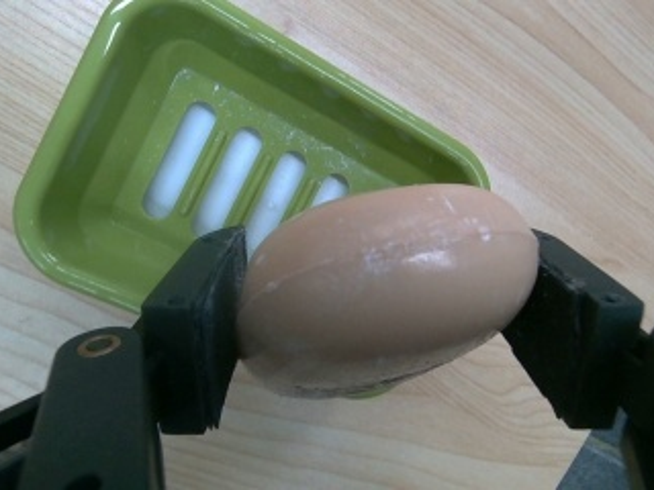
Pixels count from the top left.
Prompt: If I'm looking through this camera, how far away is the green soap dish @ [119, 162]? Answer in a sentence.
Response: Looking through the camera, the green soap dish @ [119, 162] is about 0.146 m away.

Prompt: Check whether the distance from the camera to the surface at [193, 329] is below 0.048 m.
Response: No.

